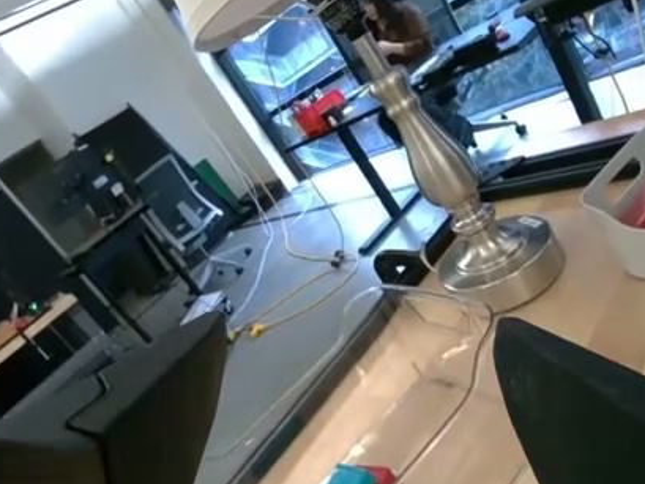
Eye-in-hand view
**Question:** Give me the range from the camera to the spot at (67, 346). No need to be exact.
**Answer:** It's 3.1 m away.

**Question:** farther from camera: the spot at (472, 57) or the spot at (160, 8)?
**Answer:** Looks like the spot at (160, 8).

**Question:** What distance separates the spot at (106, 246) from the camera? No need to be exact.
**Answer:** It's 3.5 m away.

**Question:** Tell me how far into the scene the spot at (87, 51) sits, measured from the camera. No need to be exact.
**Answer:** I'd say 4.2 m.

**Question:** Tell me the distance between the camera and the spot at (335, 8). No need to be exact.
**Answer:** It's roughly 0.4 m from the lens.

**Question:** If I'm looking through this camera, how far away is the spot at (108, 204)? No need to be exact.
**Answer:** About 3.5 m from the camera.

